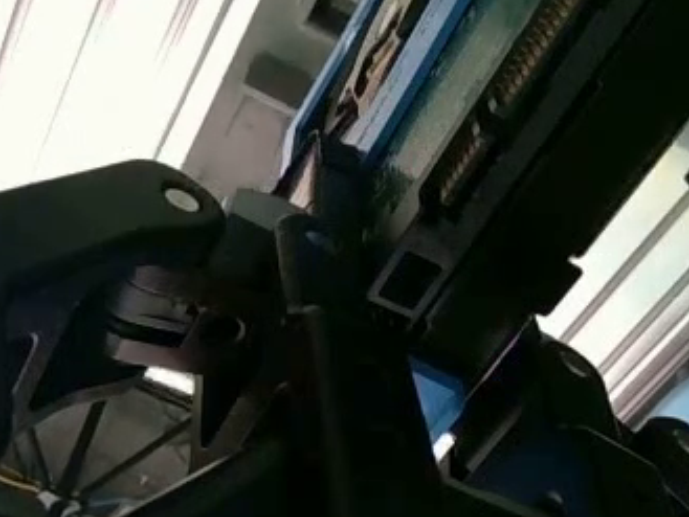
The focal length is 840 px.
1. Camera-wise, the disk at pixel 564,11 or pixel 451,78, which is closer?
the disk at pixel 564,11
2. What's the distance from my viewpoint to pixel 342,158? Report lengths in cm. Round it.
15 cm
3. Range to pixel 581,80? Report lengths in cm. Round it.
10 cm
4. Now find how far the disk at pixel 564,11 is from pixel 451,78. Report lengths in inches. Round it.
1 in
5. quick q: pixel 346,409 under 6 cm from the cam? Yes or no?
no
